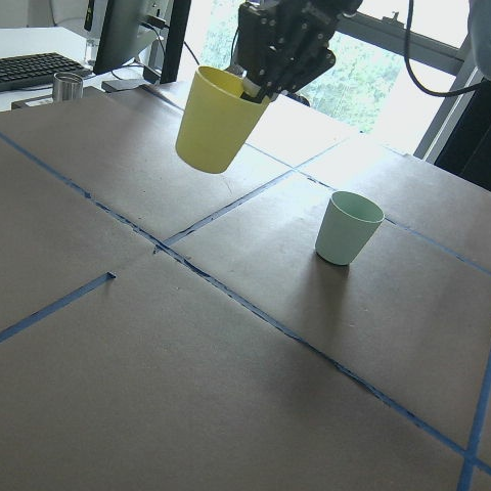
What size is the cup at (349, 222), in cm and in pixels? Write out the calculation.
Physical span ≈ 10.3 cm
Opposite edges: (330, 262), (362, 197)
Span in the image = √((362 - 330)² + (262 - 197)²) = 72 px
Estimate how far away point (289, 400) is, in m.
0.457
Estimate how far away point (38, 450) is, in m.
0.360
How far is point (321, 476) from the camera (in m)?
0.400
